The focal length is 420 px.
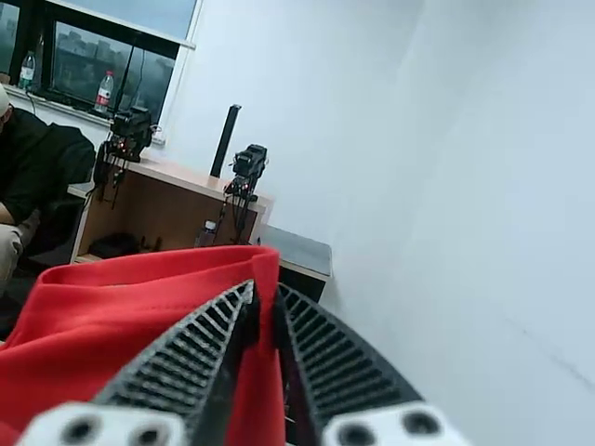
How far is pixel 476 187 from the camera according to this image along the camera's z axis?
1.025 meters

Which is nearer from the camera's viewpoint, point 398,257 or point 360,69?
point 398,257

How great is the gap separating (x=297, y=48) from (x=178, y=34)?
0.546m

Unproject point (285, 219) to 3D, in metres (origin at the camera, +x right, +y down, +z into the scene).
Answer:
(-0.028, 0.010, 1.889)

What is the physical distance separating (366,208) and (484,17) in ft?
2.635

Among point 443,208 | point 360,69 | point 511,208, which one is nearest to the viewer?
point 511,208

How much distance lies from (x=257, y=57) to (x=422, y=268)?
1178mm

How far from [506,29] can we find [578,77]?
0.410m

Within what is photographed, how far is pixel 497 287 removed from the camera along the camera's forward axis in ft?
2.694

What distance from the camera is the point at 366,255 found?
1688mm

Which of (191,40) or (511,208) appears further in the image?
(191,40)

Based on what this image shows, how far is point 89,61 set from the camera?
1.968 m

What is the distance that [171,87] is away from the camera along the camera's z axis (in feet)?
6.208

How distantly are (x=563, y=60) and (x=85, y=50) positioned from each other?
192.5 centimetres

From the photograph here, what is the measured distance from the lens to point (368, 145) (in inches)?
70.26

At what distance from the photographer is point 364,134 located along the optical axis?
1.786 m

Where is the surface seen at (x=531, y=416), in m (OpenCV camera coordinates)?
(0.361, 0.301, 0.636)

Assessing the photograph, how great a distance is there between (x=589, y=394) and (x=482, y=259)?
0.382 metres

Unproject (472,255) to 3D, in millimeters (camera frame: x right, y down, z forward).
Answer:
(404, 86, 946)

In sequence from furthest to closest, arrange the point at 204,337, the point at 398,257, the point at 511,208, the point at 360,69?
the point at 360,69, the point at 398,257, the point at 511,208, the point at 204,337

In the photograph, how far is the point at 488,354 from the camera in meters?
0.787

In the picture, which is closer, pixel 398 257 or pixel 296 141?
pixel 398 257

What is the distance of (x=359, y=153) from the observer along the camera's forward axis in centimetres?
179.8
